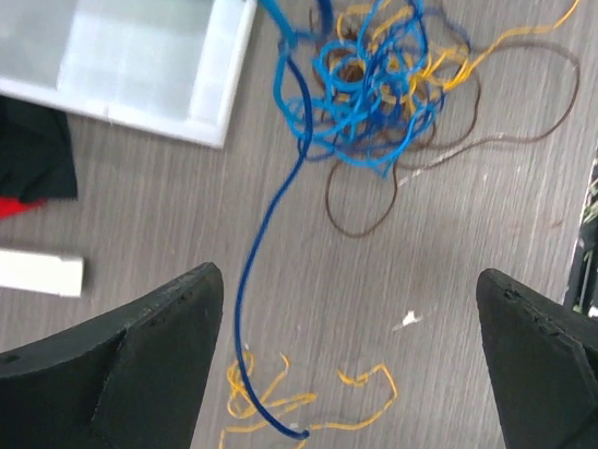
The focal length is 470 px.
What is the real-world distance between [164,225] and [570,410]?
0.348 metres

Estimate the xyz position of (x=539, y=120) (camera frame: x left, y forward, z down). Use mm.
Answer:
(-164, 302, -71)

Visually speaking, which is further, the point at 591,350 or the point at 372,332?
the point at 372,332

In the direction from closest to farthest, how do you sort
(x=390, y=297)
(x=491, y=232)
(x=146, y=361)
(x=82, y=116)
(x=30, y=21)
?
(x=146, y=361), (x=491, y=232), (x=390, y=297), (x=30, y=21), (x=82, y=116)

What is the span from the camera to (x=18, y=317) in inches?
17.10

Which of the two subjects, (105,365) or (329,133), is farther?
(329,133)

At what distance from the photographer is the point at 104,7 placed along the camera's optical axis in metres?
0.399

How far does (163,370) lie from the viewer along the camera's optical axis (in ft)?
0.353

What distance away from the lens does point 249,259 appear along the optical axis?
0.369 metres

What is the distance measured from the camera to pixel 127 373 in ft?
0.301

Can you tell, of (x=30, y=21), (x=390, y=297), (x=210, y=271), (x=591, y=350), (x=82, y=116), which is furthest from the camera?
(x=82, y=116)

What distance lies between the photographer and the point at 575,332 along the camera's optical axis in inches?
3.29

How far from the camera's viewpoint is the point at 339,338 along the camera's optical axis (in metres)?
0.349

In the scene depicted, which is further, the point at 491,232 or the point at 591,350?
the point at 491,232

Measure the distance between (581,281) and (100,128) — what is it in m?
0.385

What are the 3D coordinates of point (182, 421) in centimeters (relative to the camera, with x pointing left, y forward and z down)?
(2.8, 12.0, 4.8)

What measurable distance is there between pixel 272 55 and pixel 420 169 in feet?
0.466

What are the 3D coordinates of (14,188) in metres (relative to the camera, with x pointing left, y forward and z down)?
(0.226, 0.406, -0.029)

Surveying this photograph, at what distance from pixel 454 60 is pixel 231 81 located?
157 millimetres

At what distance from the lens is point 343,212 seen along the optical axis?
346mm

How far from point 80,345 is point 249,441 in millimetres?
321

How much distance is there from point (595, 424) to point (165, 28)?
0.394 metres

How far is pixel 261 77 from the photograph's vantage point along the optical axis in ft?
1.187
